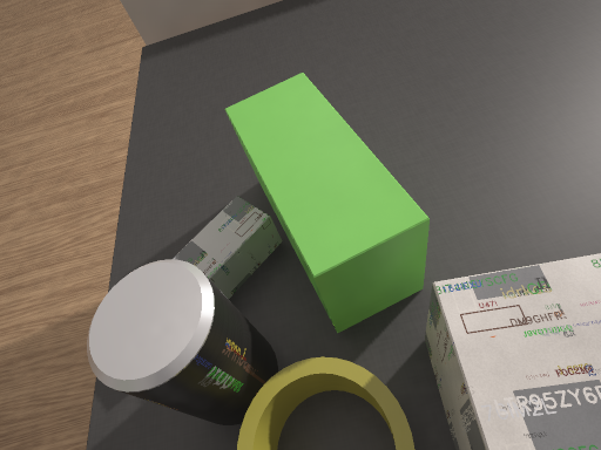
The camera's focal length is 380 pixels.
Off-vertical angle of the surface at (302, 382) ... 1°
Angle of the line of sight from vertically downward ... 37°
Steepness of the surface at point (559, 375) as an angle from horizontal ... 0°
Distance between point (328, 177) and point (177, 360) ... 138 mm
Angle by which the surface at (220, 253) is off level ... 0°
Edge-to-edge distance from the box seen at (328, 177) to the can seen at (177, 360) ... 47 mm
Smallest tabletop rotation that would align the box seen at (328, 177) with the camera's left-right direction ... 66°
